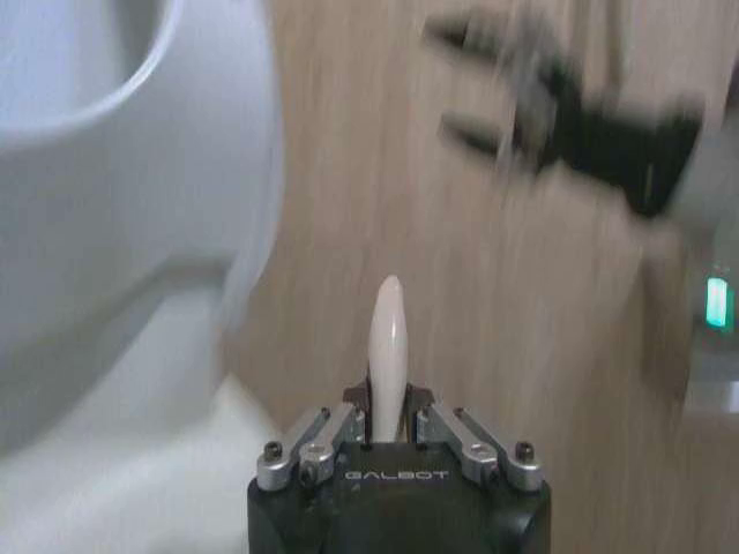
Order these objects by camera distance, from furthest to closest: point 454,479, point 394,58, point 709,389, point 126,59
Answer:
point 394,58
point 709,389
point 126,59
point 454,479

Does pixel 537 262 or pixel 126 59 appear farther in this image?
pixel 537 262

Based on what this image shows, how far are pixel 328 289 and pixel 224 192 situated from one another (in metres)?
0.350

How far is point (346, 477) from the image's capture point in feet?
0.402

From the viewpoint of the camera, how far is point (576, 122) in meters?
0.298

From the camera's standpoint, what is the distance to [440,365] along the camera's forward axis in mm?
532

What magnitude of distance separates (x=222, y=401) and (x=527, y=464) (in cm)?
20.6

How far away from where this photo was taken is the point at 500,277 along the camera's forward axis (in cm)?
50.7

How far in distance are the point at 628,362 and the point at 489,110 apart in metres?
0.304

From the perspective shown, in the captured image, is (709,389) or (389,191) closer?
(709,389)

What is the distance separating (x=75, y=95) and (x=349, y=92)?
0.413 metres

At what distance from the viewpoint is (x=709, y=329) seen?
1.189ft

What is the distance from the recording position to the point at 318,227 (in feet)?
1.908

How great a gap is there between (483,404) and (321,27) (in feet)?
1.603

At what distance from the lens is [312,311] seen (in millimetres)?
587

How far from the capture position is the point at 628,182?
0.957 ft

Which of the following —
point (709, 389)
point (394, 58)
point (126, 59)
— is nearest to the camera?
point (126, 59)

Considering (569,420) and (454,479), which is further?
(569,420)

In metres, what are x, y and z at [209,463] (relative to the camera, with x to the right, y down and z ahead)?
(-0.100, 0.082, 0.225)

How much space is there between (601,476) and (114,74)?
22.97 inches

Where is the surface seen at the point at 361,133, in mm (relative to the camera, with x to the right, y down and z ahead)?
(-20, -170, 559)

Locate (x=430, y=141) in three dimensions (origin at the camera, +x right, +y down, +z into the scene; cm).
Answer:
(7.8, -15.3, 53.1)

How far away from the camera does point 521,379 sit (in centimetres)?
50.2
